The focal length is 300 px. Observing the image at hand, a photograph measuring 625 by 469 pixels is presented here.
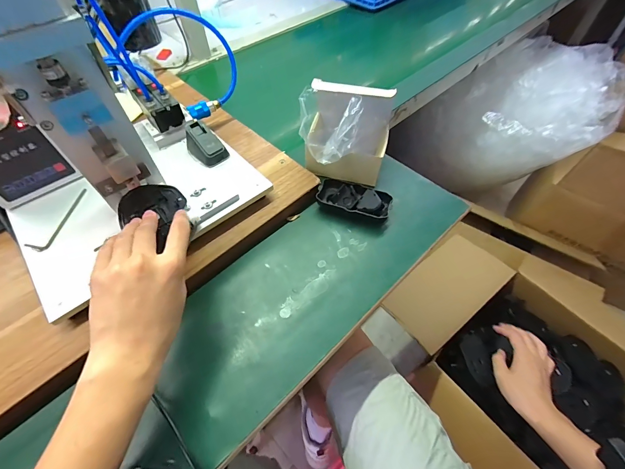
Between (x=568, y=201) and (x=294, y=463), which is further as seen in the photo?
(x=568, y=201)

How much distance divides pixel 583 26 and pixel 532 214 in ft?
3.410

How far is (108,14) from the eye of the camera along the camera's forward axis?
71.5cm

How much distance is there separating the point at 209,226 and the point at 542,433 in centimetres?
57.5

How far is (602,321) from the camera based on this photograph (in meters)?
0.925

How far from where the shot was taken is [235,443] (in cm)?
30.8

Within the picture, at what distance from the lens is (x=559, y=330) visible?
79.5 centimetres

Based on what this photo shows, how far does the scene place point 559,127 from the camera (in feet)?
3.096

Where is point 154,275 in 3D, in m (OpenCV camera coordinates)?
(-0.139, 0.037, 0.266)

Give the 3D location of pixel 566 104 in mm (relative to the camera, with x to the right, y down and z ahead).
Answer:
(722, -369, 854)

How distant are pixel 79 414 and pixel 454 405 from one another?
671 mm

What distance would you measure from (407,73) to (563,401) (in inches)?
35.20

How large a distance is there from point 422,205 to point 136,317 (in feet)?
1.357

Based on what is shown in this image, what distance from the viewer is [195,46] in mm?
740

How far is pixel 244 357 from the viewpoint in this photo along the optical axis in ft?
1.158

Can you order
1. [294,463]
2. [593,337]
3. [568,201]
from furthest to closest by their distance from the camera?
[568,201] → [294,463] → [593,337]

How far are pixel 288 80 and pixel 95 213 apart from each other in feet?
1.808

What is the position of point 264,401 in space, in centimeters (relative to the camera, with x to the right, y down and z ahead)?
(-5.2, 18.2, 32.7)

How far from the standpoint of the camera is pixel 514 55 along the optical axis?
1.000m

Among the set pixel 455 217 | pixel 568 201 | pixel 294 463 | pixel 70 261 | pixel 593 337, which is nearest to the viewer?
pixel 70 261

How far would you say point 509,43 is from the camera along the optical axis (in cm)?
94.5

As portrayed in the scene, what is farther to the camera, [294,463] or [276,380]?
[294,463]

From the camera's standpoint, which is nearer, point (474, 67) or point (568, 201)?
point (474, 67)
